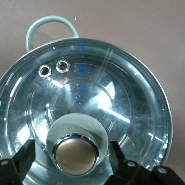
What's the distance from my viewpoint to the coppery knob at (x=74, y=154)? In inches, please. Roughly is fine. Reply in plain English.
About 5 in.
